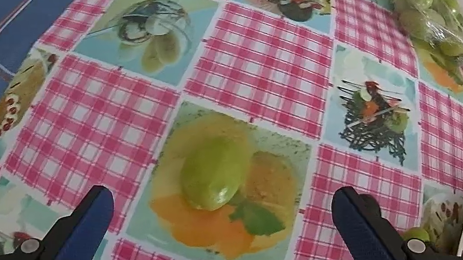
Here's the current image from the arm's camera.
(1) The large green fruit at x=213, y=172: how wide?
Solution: about 5.0 centimetres
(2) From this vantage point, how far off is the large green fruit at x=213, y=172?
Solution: about 16.4 centimetres
